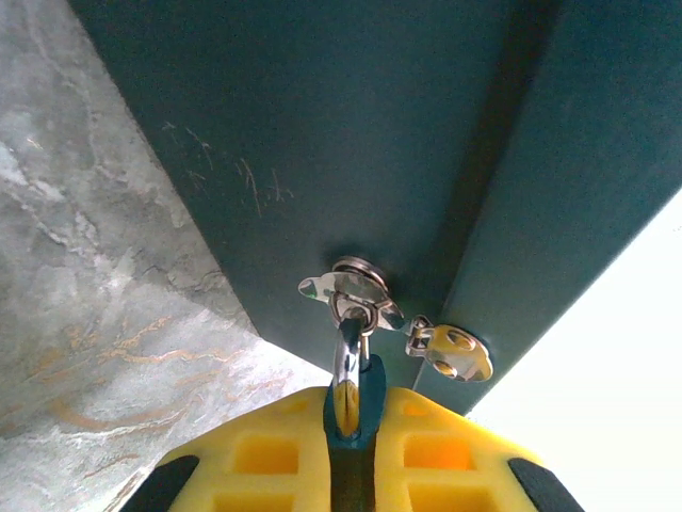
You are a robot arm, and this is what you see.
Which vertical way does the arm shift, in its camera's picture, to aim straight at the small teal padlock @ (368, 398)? up
